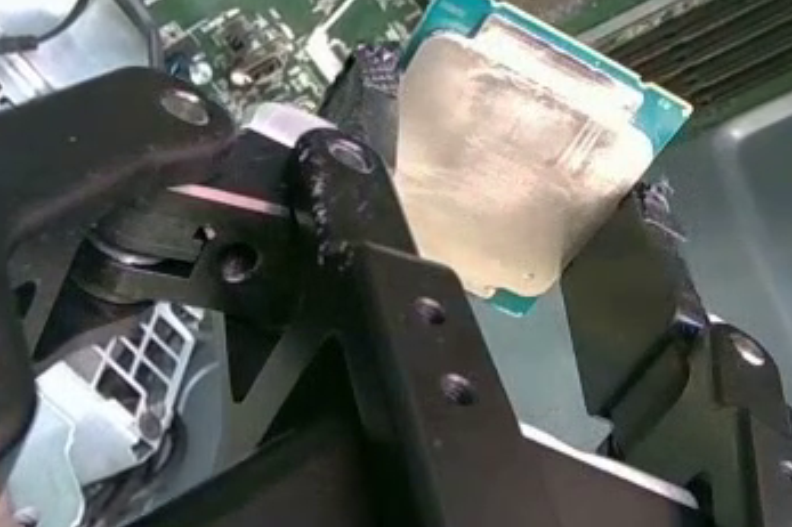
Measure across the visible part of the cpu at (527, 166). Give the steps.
Actual span ≈ 4.1 cm
Edge pixels: (398, 94), (609, 213)
Apparent span = √((609 - 398)² + (213 - 94)²) = 242 px
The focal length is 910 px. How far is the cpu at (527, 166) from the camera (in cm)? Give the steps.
Distance = focal length · actual span / apparent span = 910 · 4.1 / 242 = 15.4 cm
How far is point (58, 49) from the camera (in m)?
0.336
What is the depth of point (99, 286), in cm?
9.9
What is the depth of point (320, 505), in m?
0.070
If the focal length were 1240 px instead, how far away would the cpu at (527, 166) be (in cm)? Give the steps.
Distance = focal length · actual span / apparent span = 1240 · 4.1 / 242 = 21.0 cm
